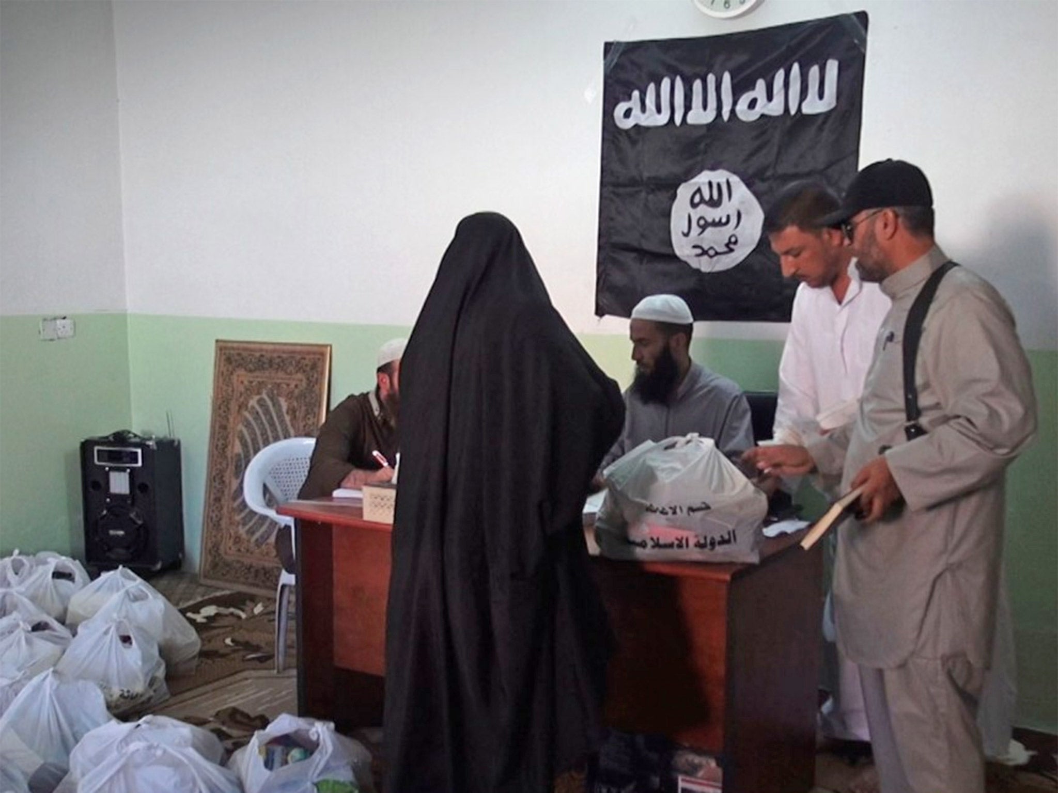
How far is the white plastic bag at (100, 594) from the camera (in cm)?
392.6
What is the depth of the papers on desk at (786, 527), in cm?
270.7
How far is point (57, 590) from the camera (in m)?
4.070
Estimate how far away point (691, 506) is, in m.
2.316
